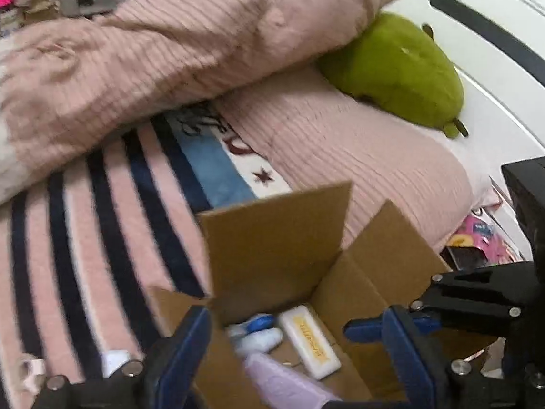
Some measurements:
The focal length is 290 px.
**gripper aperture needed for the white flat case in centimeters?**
3.6

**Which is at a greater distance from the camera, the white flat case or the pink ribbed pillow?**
pink ribbed pillow

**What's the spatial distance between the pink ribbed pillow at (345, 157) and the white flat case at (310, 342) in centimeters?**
27.3

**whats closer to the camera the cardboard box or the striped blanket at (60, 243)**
cardboard box

